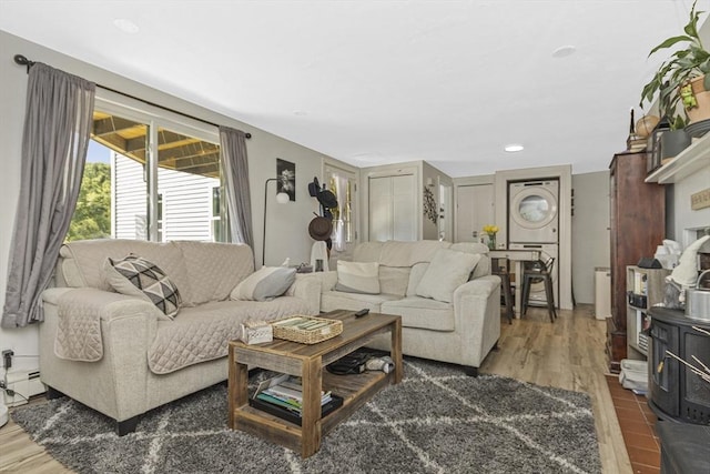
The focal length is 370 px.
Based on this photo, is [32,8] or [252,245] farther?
[252,245]

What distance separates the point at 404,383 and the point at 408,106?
230cm

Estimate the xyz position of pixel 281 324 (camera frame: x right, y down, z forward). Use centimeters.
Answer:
(-40, 47, 197)

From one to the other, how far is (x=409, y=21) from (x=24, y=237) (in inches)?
101

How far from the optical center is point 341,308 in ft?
10.7

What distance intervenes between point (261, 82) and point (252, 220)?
1450 millimetres

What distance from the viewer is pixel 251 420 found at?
179 cm

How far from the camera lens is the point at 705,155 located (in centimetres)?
182

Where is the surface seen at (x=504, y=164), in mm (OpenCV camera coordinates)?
(2285, -1104, 5602)

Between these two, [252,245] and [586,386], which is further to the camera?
[252,245]

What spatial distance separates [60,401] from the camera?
2201 mm

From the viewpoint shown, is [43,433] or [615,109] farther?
[615,109]

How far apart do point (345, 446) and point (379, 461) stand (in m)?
0.18

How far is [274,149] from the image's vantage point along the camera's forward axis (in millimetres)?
4109

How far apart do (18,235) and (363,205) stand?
4.27 m

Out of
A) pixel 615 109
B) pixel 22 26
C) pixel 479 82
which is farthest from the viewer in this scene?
pixel 615 109

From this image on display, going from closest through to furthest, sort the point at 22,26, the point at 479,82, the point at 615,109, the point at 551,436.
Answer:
the point at 551,436 → the point at 22,26 → the point at 479,82 → the point at 615,109

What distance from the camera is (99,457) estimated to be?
5.30 ft

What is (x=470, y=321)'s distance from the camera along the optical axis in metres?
2.64

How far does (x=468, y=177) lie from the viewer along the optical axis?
6680mm

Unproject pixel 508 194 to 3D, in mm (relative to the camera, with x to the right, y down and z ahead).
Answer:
(2524, -692, 6008)

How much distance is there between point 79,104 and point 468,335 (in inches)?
122

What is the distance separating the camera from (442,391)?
2.33 m
